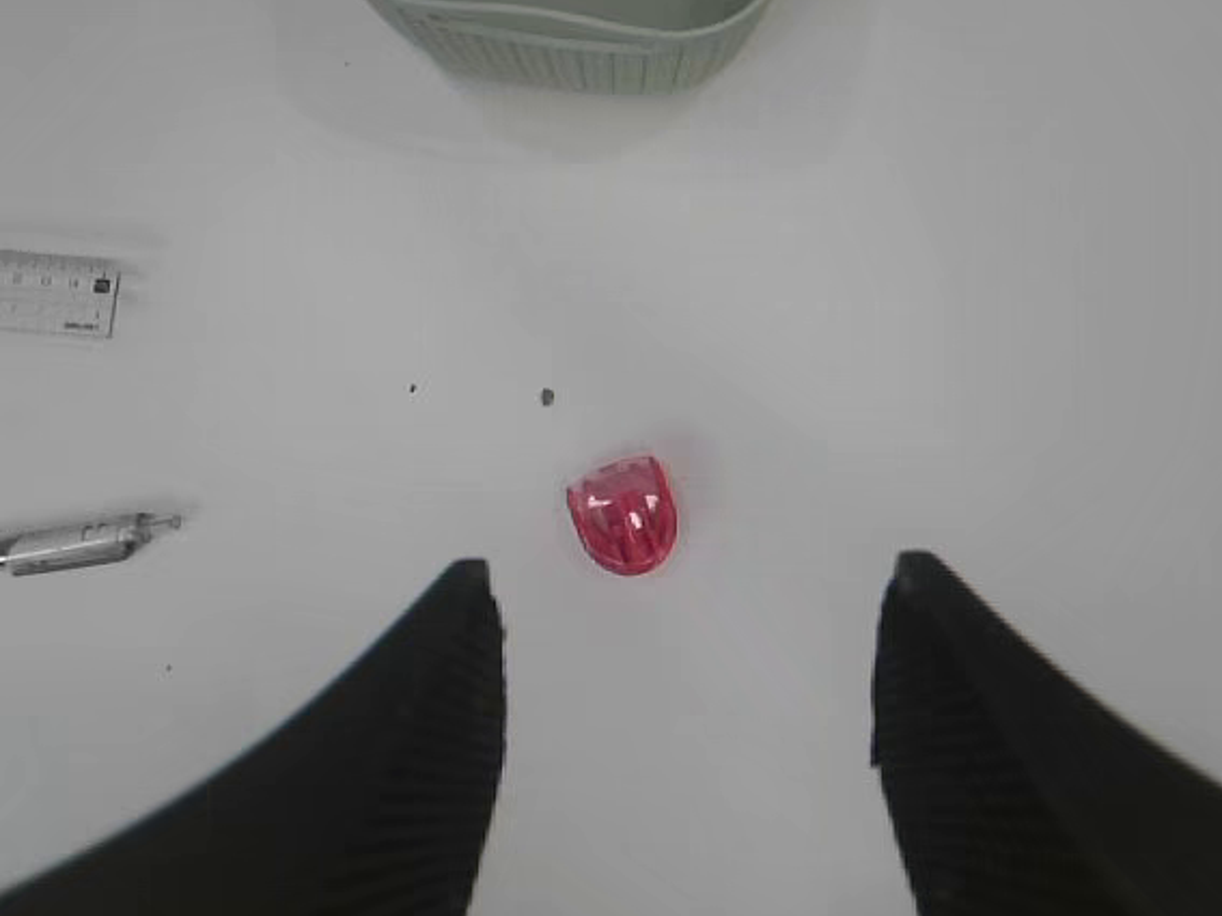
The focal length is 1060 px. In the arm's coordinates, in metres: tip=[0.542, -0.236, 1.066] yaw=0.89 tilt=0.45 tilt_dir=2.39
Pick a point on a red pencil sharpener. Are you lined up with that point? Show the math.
Red pencil sharpener: at (628, 518)
Spot straight below the gripper: (645, 447)
Error right in the image ≈ -0.007 m
Error up in the image ≈ -0.025 m
Image right, in the arm's axes = (cos(yaw), sin(yaw)) = (cos(0.89), sin(0.89)) = (0.629, 0.777)
Image up, in the arm's axes = (-sin(yaw), cos(yaw)) = (-0.777, 0.629)
Move = error right × image right + error up × image up = -0.007 × (0.629, 0.777) + (-0.025) × (-0.777, 0.629) = (0.015, -0.021) m
New position = tip + move = (0.542, -0.236) + (0.015, -0.021) = (0.557, -0.257) m
Distance to move = √(0.015² + (-0.021)²) = 0.026 m
Lined up (within 0.02 m)? 0.026 ≥ 0.02, so no
